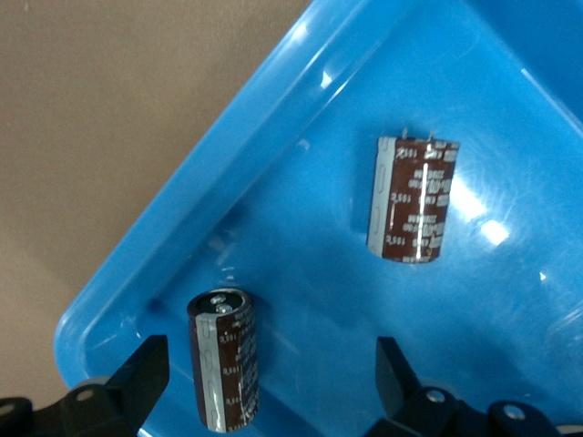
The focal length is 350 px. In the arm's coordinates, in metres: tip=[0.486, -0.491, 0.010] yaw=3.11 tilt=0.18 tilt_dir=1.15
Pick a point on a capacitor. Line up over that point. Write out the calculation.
Capacitor: at (221, 318)
Spot straight below the gripper: (276, 336)
Error right in the image ≈ -0.020 m
Error up in the image ≈ 0.025 m
Image right, in the arm's axes = (cos(yaw), sin(yaw)) = (cos(3.11), sin(3.11)) = (-1.000, 0.032)
Image up, in the arm's axes = (-sin(yaw), cos(yaw)) = (-0.032, -1.000)
Move = error right × image right + error up × image up = -0.020 × (-1.000, 0.032) + 0.025 × (-0.032, -1.000) = (0.019, -0.026) m
Target = tip + move = (0.486, -0.491) + (0.019, -0.026) = (0.505, -0.517) m
Distance to move = √(0.019² + (-0.026)²) = 0.032 m
Already lined up (within 0.02 m)? 0.032 ≥ 0.02, so no
